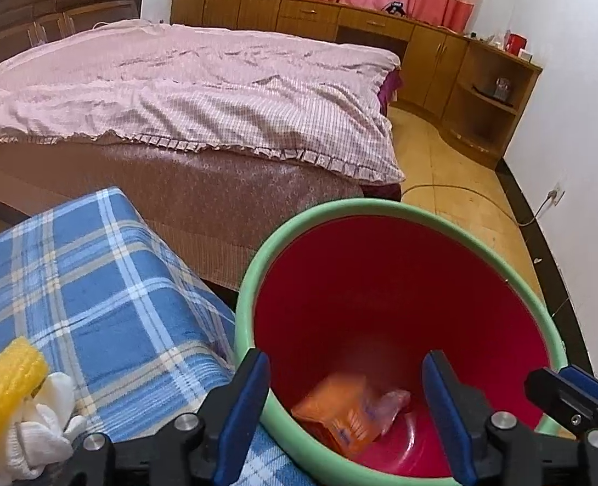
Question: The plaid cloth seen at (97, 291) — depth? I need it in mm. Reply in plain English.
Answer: The plaid cloth seen at (97, 291) appears at a camera distance of 222 millimetres.

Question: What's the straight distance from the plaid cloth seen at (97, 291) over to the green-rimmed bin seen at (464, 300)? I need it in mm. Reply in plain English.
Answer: Going straight from the plaid cloth seen at (97, 291) to the green-rimmed bin seen at (464, 300) covers 325 millimetres.

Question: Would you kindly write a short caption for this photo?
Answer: A gripper reaches over an open bin in a bedroom.

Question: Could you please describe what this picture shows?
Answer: A gripper is held over a round bin with an orange package inside, next to a blue plaid cloth, in a bedroom with a bed and wooden furniture.

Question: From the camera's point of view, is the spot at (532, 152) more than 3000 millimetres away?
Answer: no

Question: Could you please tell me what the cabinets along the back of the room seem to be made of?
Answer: Wood, by the look of it

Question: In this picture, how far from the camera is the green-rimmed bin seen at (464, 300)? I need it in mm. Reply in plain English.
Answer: The distance between the lens and the green-rimmed bin seen at (464, 300) is 296 millimetres.

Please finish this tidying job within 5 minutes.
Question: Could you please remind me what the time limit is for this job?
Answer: The time limit is 5 minutes.

